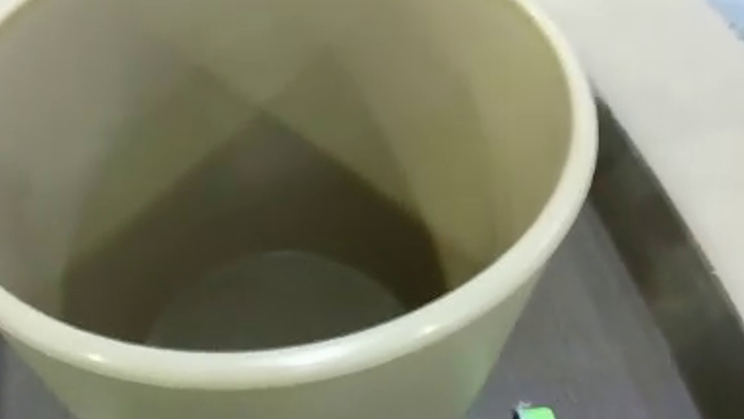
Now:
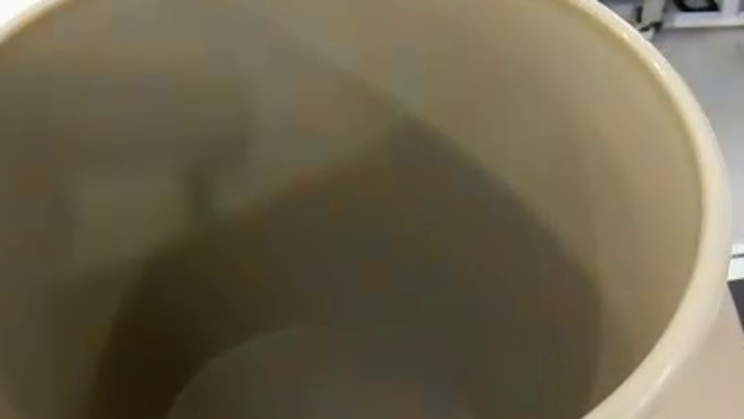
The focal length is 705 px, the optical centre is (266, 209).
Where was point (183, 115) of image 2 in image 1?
out of view
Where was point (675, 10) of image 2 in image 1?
out of view
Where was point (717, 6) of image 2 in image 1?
out of view
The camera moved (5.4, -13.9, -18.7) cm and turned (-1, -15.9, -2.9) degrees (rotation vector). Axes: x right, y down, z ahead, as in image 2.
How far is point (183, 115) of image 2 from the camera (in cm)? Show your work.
Match in image 1: out of view, so can't triangulate
Estimated depth ~ 12.4 cm
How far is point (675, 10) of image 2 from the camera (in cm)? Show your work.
Match in image 1: out of view, so can't triangulate
Estimated depth ~ 201.1 cm
